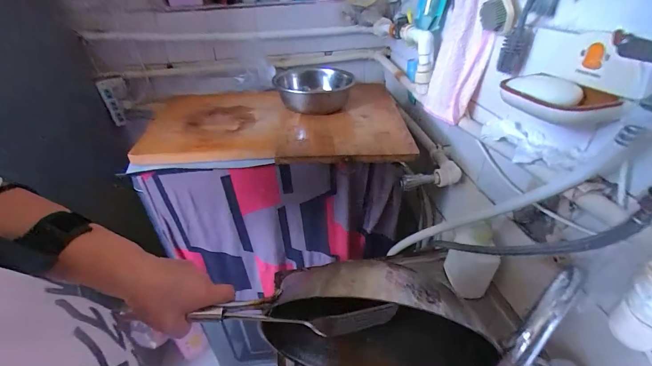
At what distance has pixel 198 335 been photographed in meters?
1.103

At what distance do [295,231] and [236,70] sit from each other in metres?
0.531

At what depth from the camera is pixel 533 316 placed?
29.9 cm

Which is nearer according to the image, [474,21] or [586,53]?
[586,53]

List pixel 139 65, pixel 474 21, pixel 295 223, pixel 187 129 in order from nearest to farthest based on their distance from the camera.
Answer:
pixel 474 21, pixel 187 129, pixel 295 223, pixel 139 65

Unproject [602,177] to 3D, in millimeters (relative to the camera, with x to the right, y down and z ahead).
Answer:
(354, -7, 393)

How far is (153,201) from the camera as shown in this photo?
625mm

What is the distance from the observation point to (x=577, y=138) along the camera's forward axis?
42.8 cm

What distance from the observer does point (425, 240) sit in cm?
73.0

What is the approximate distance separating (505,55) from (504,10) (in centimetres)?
6.9

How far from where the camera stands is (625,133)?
1.039 ft

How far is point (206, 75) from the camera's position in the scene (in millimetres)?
904

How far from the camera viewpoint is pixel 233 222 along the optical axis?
2.256ft

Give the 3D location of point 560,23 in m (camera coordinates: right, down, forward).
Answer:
(0.340, -0.232, 0.444)

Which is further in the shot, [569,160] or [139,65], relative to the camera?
[139,65]

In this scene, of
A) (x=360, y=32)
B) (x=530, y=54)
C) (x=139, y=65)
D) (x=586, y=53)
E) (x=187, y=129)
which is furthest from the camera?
(x=360, y=32)

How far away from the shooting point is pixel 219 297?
14.70 inches

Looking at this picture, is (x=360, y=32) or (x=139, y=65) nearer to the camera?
(x=139, y=65)

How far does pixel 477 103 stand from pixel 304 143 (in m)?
0.354

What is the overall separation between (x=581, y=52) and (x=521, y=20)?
0.123m

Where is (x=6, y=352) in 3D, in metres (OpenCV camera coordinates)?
(-0.190, 0.101, 0.182)

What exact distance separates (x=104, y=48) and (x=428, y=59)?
85.3 centimetres

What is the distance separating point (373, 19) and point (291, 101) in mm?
514
